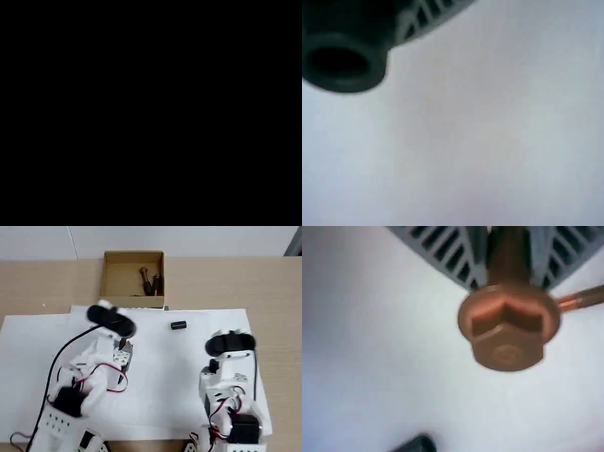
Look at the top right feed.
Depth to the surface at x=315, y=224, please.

22.0 centimetres

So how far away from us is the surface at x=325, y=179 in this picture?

23.3 centimetres

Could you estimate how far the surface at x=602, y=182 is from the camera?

22.0 centimetres

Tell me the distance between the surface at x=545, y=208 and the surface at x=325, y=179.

21.9 centimetres

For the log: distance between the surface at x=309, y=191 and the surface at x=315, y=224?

3.3 centimetres

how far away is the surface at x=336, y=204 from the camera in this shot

22.5 centimetres

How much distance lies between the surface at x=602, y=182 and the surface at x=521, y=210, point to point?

8.5 centimetres

